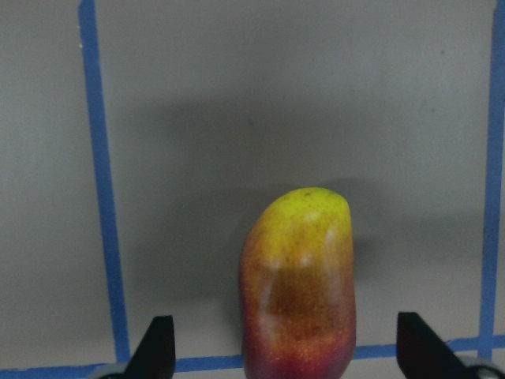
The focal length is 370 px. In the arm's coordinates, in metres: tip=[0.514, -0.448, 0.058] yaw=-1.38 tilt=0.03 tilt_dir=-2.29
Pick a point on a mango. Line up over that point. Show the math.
Mango: at (297, 282)
Where the gripper would land: (279, 304)
Offset right in the image: about 0.008 m
Offset up in the image: about 0.011 m
Image right, in the arm's axes = (cos(yaw), sin(yaw)) = (cos(-1.38), sin(-1.38)) = (0.190, -0.982)
Image up, in the arm's axes = (-sin(yaw), cos(yaw)) = (0.982, 0.190)
Move = offset right * image right + offset up * image up = 0.008 * (0.190, -0.982) + 0.011 * (0.982, 0.190) = (0.012, -0.006) m
Goal = tip + move = (0.514, -0.448) + (0.012, -0.006) = (0.526, -0.454) m
Distance to move = sqrt(0.012^2 + (-0.006)^2) = 0.013 m
Already lined up (within 0.02 m)? 0.013 < 0.02, so yes
